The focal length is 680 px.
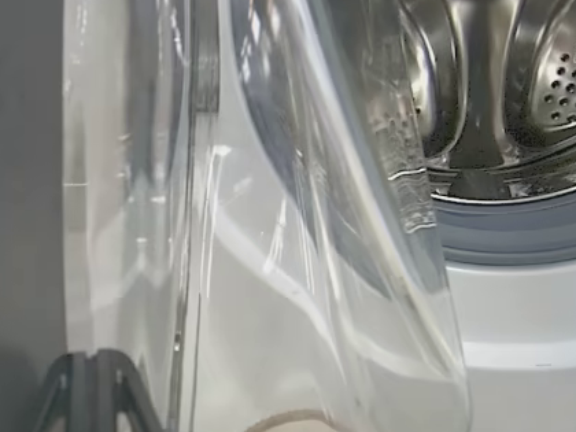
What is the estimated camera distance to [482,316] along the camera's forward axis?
0.529 meters

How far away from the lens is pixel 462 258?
20.12 inches

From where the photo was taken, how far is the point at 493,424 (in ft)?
1.809

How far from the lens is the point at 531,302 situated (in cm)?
51.7

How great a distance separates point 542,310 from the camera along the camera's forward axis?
0.518 m

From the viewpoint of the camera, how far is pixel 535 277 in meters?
0.510
